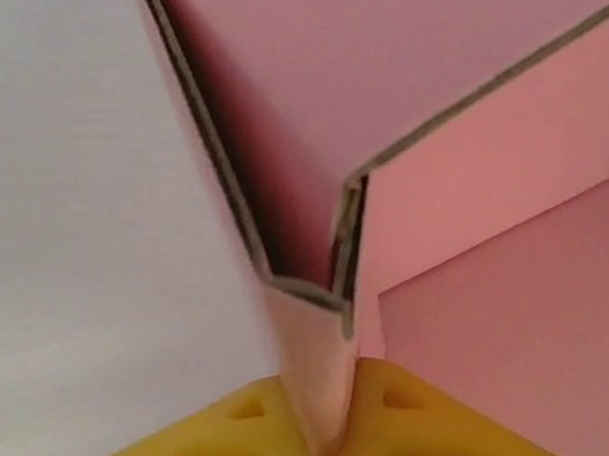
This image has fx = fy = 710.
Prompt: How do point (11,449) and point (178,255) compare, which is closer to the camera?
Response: point (11,449)

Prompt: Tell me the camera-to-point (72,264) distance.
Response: 19.2 centimeters

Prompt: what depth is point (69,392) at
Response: 18.4 centimeters

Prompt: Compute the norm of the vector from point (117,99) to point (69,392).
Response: 8.4 centimeters

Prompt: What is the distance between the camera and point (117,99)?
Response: 21.0 centimeters

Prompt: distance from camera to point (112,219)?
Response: 20.0 centimeters

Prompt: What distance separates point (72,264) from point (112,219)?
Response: 1.7 centimeters

